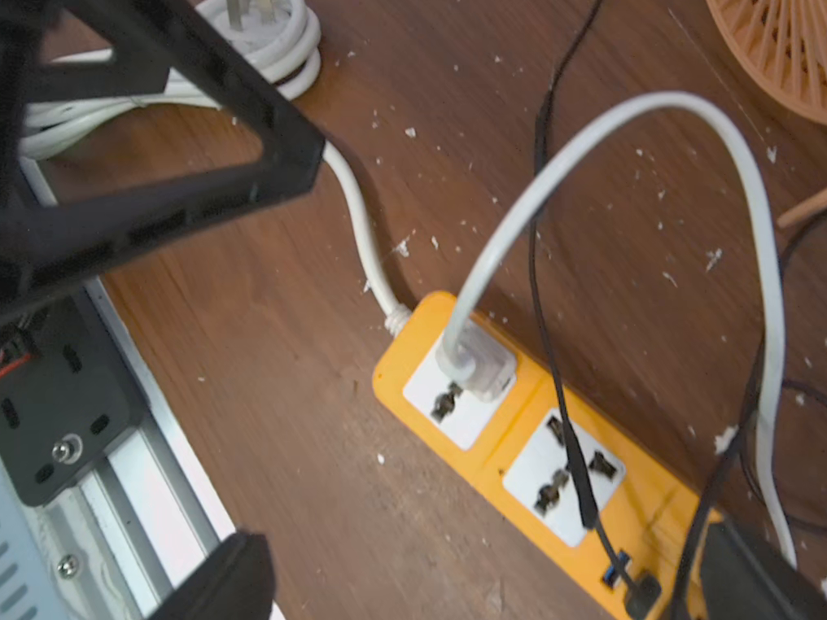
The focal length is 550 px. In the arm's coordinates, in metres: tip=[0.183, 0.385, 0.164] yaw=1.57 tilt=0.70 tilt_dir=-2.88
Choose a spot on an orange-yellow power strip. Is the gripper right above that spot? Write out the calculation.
Orange-yellow power strip: pixel (501, 446)
Where the gripper would land: (524, 459)
Offset right in the image ~ -0.009 m
Offset up in the image ~ 0.004 m
Image right, in the arm's axes = (cos(yaw), sin(yaw)) = (cos(1.57), sin(1.57)) = (0.001, 1.000)
Image up, in the arm's axes = (-sin(yaw), cos(yaw)) = (-1.000, 0.001)
Move = offset right * image right + offset up * image up = -0.009 * (0.001, 1.000) + 0.004 * (-1.000, 0.001) = (-0.004, -0.009) m
Goal = tip + move = (0.183, 0.385) + (-0.004, -0.009) = (0.179, 0.376) m
Length of the move = sqrt((-0.004)**2 + (-0.009)**2) = 0.010 m
Lined up (within 0.02 m)? 0.010 < 0.02, so yes
